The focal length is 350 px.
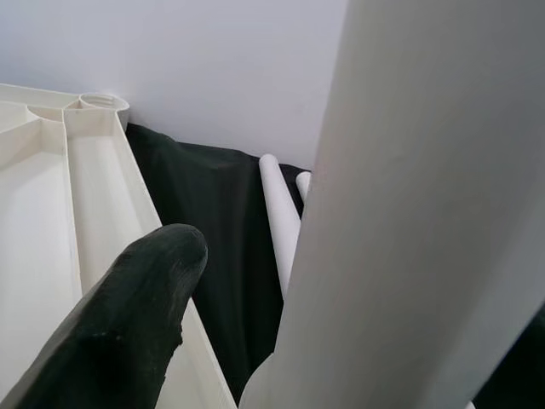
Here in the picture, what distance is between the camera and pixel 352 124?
0.066 meters

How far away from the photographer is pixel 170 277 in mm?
73

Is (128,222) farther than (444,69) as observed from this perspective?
Yes

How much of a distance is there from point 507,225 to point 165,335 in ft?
0.205

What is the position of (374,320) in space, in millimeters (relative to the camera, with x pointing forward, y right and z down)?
(62, 18, 21)

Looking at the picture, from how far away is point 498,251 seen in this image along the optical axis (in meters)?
0.051

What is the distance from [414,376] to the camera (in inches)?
2.38

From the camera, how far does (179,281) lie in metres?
0.076

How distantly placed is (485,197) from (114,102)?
443 millimetres

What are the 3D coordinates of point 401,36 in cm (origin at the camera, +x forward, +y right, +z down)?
(7.5, 2.8, -3.6)

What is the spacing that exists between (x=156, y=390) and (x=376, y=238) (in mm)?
50

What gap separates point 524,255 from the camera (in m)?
0.052

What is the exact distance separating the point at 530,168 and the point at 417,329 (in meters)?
0.030

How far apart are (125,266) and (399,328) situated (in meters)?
0.052

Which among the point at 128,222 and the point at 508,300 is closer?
the point at 508,300

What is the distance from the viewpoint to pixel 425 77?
53 millimetres

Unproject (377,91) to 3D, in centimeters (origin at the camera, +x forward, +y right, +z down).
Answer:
(6.1, 1.8, -1.9)

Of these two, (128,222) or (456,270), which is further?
(128,222)

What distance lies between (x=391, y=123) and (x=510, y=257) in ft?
0.090

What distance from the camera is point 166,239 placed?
0.261 feet

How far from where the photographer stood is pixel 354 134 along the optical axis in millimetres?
65
